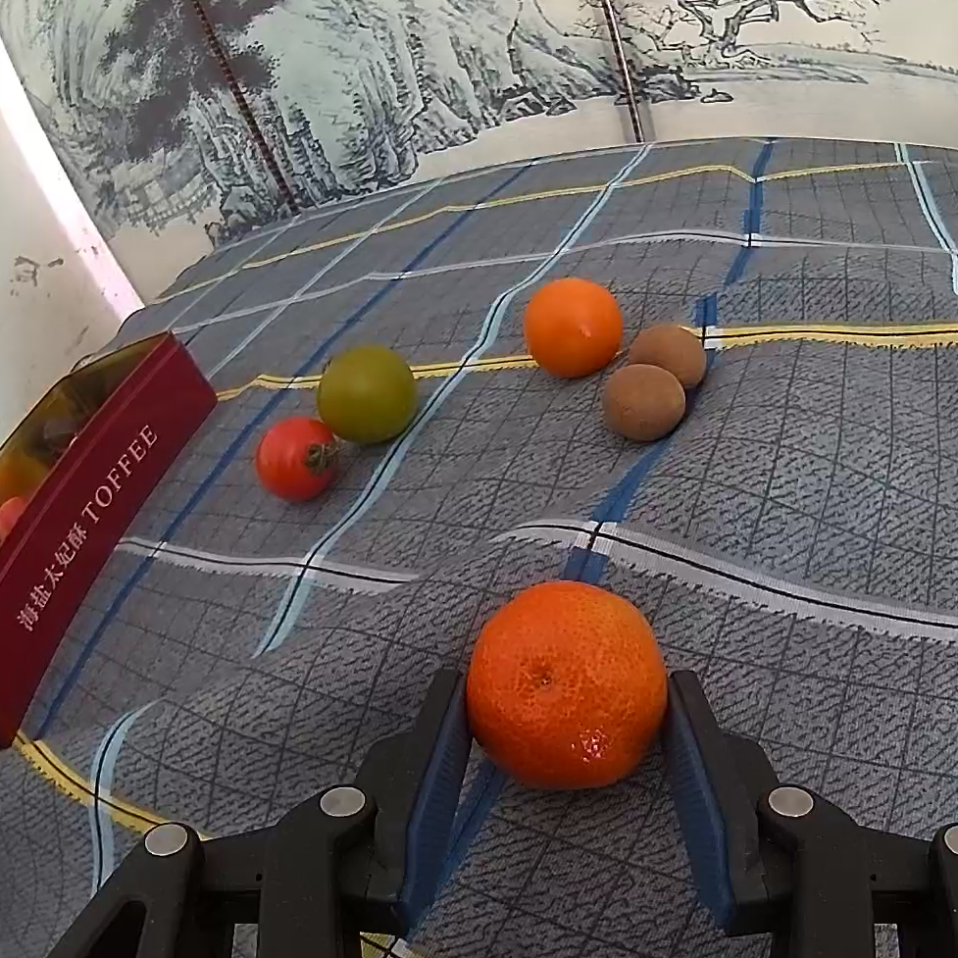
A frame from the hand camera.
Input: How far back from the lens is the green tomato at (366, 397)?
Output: 203 millimetres
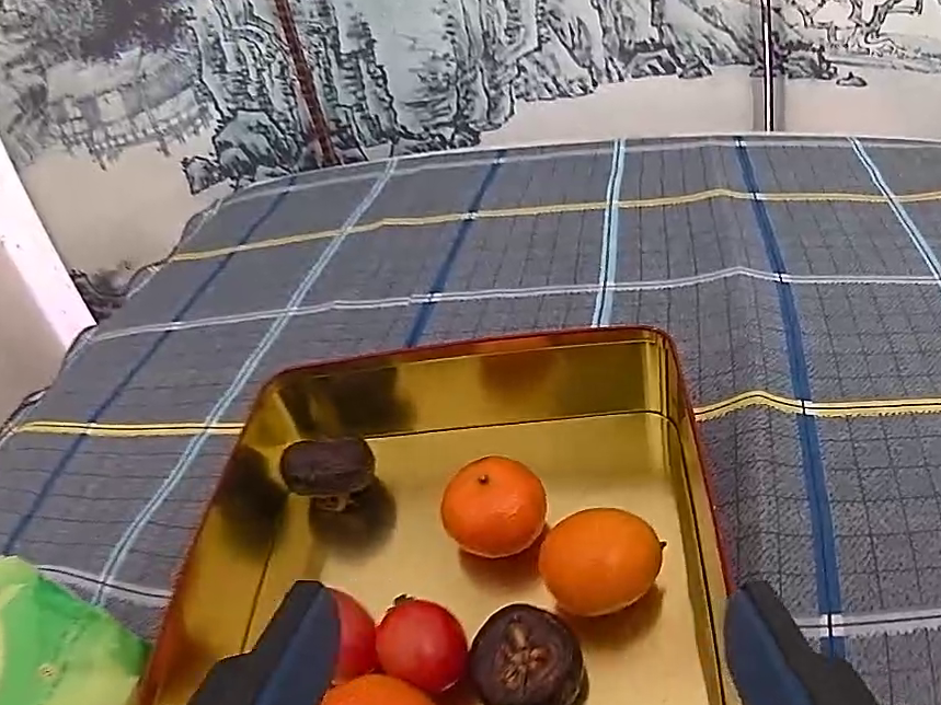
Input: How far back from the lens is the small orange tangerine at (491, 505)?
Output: 240 millimetres
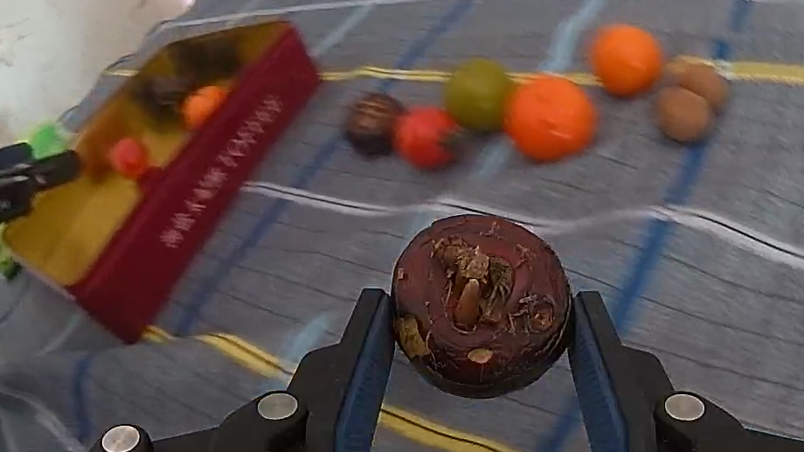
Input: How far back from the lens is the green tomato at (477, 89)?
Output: 266 millimetres
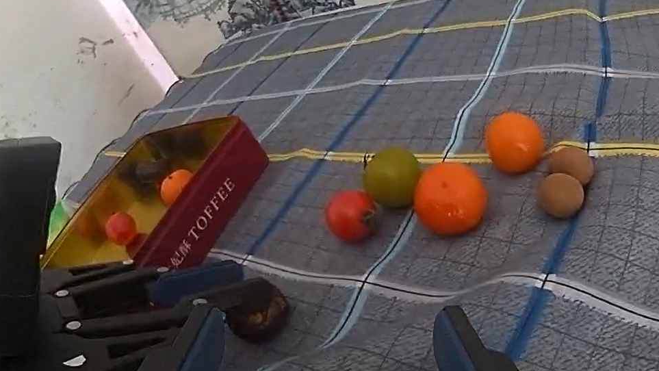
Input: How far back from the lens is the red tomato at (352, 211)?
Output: 249 millimetres
